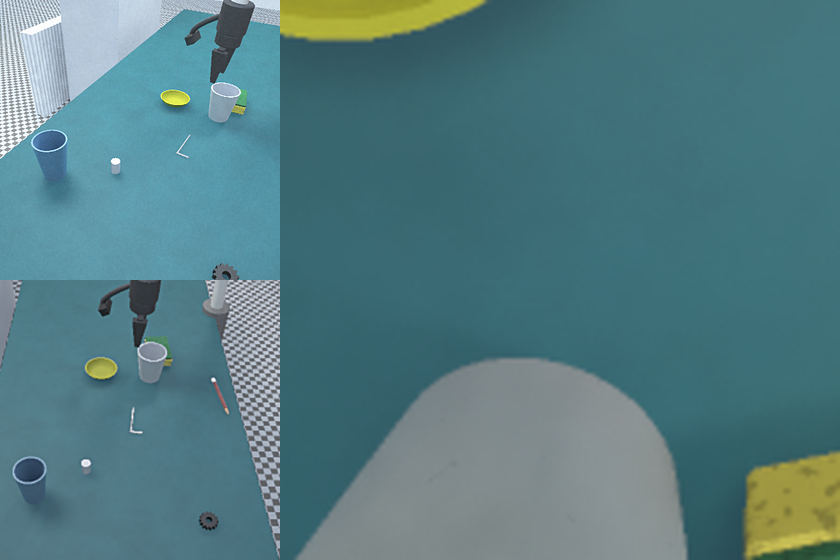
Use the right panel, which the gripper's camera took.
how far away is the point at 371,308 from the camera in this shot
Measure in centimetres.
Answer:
~20.2 centimetres
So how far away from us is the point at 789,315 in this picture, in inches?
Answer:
~7.5 inches
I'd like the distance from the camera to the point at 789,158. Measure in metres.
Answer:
~0.178 metres
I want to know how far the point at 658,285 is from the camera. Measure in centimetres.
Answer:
~19.2 centimetres
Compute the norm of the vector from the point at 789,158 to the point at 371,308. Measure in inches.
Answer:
~3.1 inches
